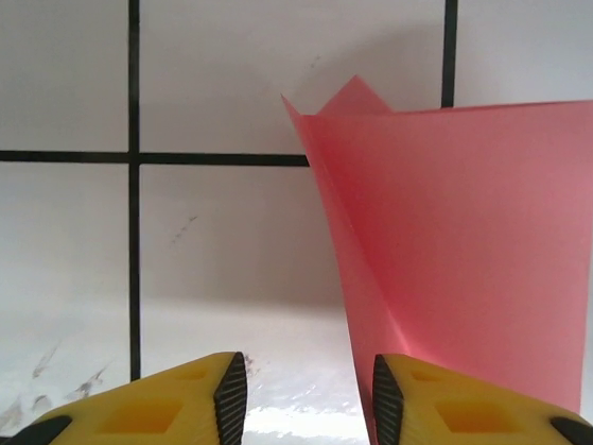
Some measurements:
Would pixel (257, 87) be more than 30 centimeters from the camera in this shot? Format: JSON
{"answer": false}

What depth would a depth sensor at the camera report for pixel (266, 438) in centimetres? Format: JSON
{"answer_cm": 14.1}

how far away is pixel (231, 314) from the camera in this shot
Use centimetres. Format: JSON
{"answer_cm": 13.9}

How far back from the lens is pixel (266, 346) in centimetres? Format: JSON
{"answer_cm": 13.9}

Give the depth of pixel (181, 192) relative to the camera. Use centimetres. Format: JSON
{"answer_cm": 13.7}

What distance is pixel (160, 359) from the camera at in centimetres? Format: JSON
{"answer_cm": 14.2}

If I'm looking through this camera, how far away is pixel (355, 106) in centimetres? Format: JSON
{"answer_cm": 13.0}

